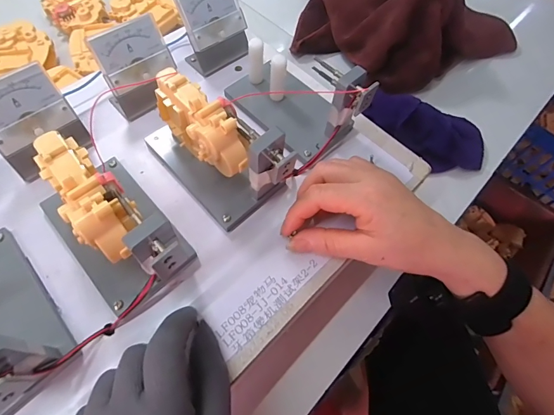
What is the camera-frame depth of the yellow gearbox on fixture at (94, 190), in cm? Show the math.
Edge pixels: (37, 136), (131, 255)
True span parallel to the image plane ≈ 10.0 cm
Apparent span = √((131 - 37)² + (255 - 136)²) = 152 px
Focal length ≈ 370 px
Distance = focal length × true span / apparent span = 370 × 10.0 / 152 = 24.3 cm
